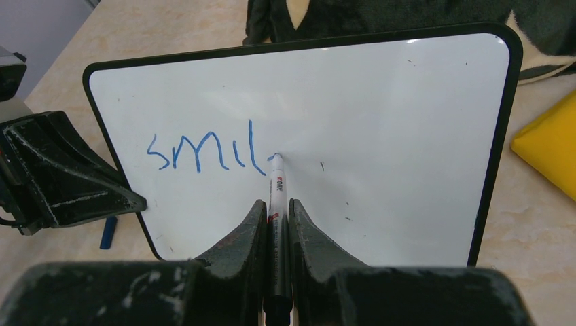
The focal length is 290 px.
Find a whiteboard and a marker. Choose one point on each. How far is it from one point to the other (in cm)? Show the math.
Whiteboard: pixel (375, 108), depth ≈ 18.0 cm
Marker: pixel (278, 291), depth ≈ 8.9 cm
Difference across the image ≈ 9.2 cm
Depth difference = 18.0 − 8.9 = 9.1 cm
Total distance = √(difference across the image² + depth difference²) = √(9.2² + 9.1²) = 12.9 cm
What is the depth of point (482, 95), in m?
0.160
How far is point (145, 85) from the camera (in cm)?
21.8
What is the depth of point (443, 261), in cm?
21.9
